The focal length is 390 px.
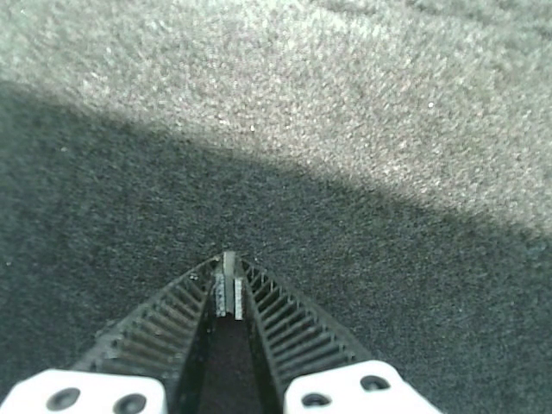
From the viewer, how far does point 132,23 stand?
0.132m

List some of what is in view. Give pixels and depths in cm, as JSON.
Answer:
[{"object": "table cover", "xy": [362, 113], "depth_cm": 14.2}]

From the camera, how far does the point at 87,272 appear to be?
0.469 feet

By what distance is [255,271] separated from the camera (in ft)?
0.402

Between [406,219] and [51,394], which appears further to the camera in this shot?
[406,219]

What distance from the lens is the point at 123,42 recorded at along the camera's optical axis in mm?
133

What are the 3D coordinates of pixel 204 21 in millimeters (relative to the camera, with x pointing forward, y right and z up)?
(134, -21, 61)

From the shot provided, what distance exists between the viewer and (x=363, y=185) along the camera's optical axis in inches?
5.68

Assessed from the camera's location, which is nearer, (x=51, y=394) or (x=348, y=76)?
(x=51, y=394)

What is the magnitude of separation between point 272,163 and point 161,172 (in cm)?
3.9

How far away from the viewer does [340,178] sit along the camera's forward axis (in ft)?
0.470

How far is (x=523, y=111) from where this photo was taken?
14.6cm

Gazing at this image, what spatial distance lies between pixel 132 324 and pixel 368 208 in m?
0.091

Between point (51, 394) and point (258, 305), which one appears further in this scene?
point (258, 305)

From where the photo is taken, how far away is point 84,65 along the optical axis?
133mm

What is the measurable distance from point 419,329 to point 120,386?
11.8cm

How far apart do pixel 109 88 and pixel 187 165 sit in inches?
1.44

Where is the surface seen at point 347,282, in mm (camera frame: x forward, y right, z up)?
(148, 30, -30)
